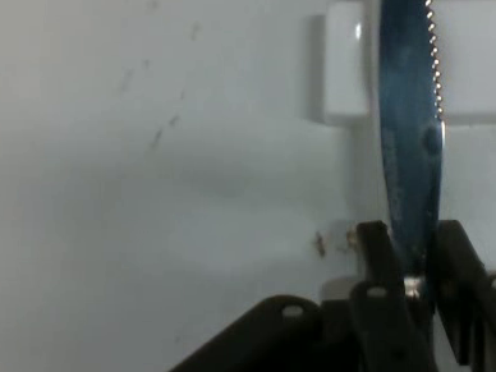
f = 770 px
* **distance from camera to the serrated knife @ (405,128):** 7 in
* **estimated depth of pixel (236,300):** 9 in
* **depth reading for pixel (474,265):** 6 in
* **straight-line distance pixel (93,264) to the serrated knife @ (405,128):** 4 in
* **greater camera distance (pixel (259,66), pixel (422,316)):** Pixel (259,66)
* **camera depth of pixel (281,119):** 9 in
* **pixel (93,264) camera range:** 9 in
